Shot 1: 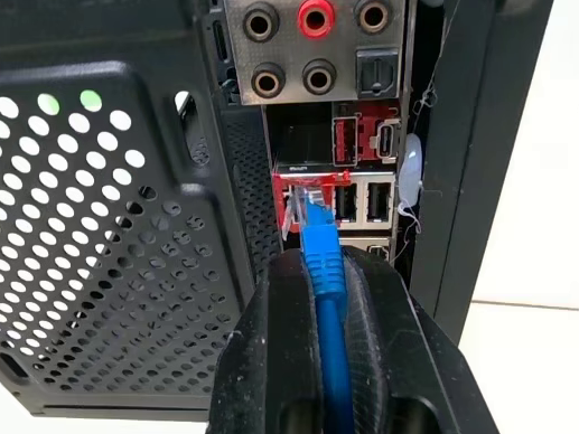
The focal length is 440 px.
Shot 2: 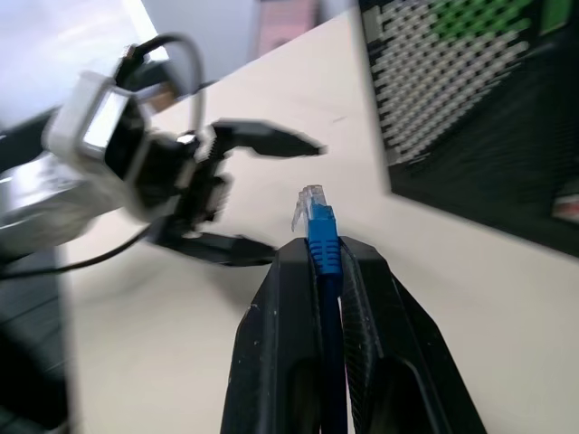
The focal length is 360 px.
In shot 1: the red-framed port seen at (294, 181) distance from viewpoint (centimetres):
12.2
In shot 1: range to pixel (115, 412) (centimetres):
20.2
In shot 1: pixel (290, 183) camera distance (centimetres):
12.2
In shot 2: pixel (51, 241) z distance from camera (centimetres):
27.1
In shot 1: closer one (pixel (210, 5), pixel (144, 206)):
pixel (210, 5)
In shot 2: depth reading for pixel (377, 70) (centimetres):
25.2
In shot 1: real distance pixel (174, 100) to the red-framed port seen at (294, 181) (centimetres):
3.8
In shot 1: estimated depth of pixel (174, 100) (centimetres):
10.6
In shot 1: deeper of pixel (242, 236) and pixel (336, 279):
pixel (242, 236)
